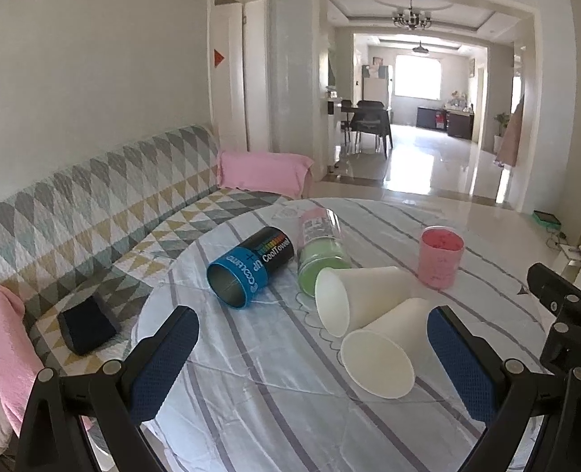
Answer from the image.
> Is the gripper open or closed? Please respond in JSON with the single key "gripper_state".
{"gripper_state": "open"}
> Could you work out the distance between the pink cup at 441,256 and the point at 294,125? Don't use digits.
Two hundred sixty-six centimetres
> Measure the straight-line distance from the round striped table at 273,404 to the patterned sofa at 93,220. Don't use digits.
One hundred eighteen centimetres
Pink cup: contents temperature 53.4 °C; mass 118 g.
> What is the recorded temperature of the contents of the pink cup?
The recorded temperature of the contents of the pink cup is 53.4 °C.
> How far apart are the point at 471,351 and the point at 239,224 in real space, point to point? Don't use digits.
Forty-nine centimetres
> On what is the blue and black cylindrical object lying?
On the round, striped table
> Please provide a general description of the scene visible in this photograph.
The photograph shows an indoor living area in which several cups and cylindrical containers rest on a round, striped surface, with black gripper parts visible in the foreground. A sofa with a geometric pattern stands to the left, with pink fabric draped over parts of it. In the background, a bright, tiled room contains dark chairs and a window.
